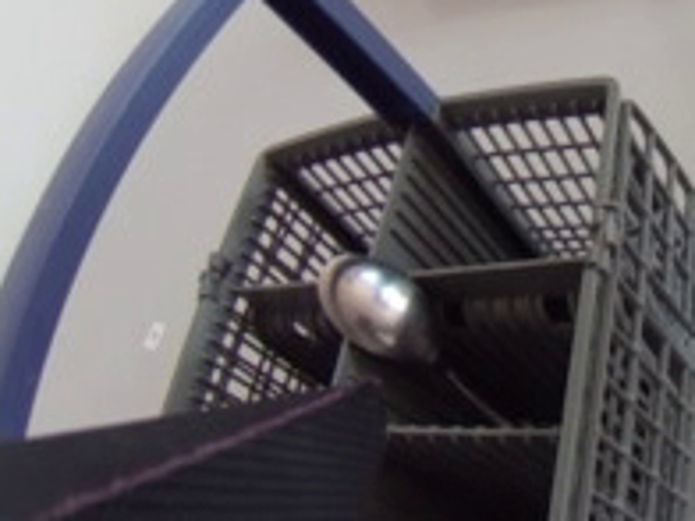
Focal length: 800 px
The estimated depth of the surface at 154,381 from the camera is 19.3 in.
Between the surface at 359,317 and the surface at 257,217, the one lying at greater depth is the surface at 257,217.
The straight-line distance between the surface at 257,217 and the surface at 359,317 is 3.6 in.
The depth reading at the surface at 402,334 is 9.3 in.
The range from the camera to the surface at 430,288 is 9.6 in.
